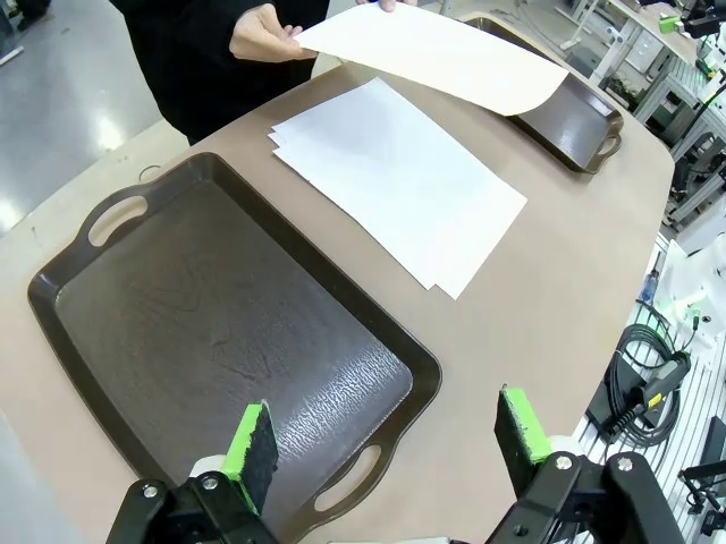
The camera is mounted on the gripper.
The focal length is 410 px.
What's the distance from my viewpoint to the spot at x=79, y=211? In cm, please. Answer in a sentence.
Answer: From the viewpoint of this photo, the spot at x=79, y=211 is 136.7 centimetres away.
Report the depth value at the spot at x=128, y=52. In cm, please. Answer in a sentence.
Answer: Along the camera's viewing axis, the spot at x=128, y=52 is 178.3 centimetres out.
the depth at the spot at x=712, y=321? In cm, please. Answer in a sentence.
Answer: Relative to the camera, the spot at x=712, y=321 sits at a depth of 64.1 centimetres.
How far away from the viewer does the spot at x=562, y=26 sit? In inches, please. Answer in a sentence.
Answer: The range from the camera to the spot at x=562, y=26 is 103.8 inches.
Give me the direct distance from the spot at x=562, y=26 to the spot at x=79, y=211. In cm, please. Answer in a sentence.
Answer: The distance separating the spot at x=562, y=26 and the spot at x=79, y=211 is roughly 353.4 centimetres.
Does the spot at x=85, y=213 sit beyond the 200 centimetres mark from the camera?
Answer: No
